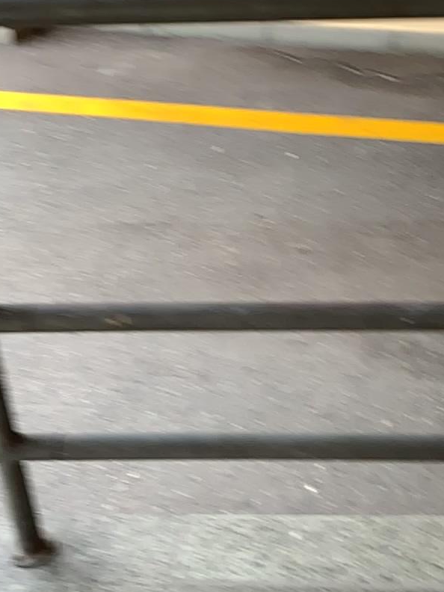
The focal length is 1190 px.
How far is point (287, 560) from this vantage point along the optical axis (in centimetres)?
191

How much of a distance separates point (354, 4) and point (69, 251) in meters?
2.99

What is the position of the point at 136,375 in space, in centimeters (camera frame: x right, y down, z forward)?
(-26, 24, 371)

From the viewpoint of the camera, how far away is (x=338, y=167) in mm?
4805

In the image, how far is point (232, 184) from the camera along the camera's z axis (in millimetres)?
4738

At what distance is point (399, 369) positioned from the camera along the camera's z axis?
3670 millimetres

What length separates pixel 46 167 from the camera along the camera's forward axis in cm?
504

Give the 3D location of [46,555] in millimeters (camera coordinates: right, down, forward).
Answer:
(-281, 417, 1965)

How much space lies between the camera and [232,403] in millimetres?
3550

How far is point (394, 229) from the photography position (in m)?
4.31

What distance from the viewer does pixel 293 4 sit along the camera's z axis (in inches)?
53.7

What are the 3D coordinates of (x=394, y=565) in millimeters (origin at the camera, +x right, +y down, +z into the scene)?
(274, 428, 1878)

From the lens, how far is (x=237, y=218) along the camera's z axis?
176 inches
